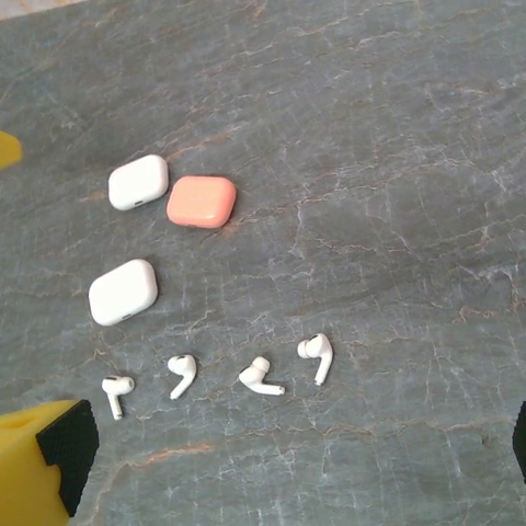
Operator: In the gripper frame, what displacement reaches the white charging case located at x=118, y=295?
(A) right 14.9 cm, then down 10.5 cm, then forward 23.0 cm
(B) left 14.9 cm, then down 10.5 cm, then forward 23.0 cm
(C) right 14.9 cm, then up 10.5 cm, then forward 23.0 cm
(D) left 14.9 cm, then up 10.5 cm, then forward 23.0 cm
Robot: B
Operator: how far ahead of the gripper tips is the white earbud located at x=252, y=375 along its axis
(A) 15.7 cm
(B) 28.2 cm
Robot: A
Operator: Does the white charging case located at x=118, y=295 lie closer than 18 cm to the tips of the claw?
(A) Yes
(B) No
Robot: B
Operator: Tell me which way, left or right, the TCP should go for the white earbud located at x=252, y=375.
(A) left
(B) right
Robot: A
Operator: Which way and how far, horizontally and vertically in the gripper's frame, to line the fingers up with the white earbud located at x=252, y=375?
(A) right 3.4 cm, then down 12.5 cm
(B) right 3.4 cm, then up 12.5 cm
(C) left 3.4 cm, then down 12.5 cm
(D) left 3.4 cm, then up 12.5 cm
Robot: C
